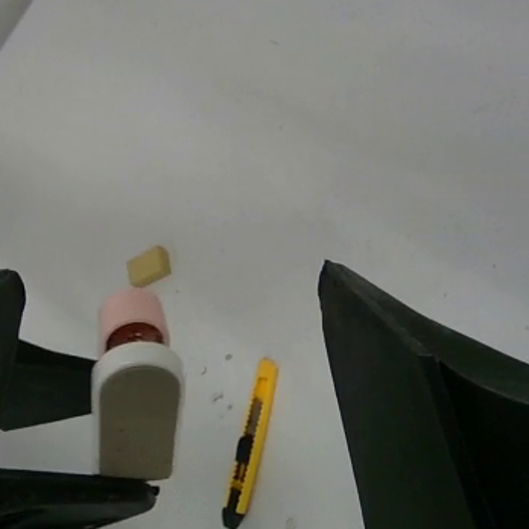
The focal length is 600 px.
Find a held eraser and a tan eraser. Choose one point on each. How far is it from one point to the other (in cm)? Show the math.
Held eraser: at (139, 395), depth ≈ 17.6 cm
Tan eraser: at (148, 265), depth ≈ 46.8 cm
Gap across the image ≈ 2.0 cm
Depth gap = 46.8 − 17.6 = 29.2 cm
Total distance = √(gap across the image² + depth gap²) = √(2.0² + 29.2²) = 29.3 cm
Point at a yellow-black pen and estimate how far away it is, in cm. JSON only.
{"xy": [250, 441], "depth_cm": 37.0}
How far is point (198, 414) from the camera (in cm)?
40.8
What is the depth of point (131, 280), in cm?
47.8
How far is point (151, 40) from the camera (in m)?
0.586
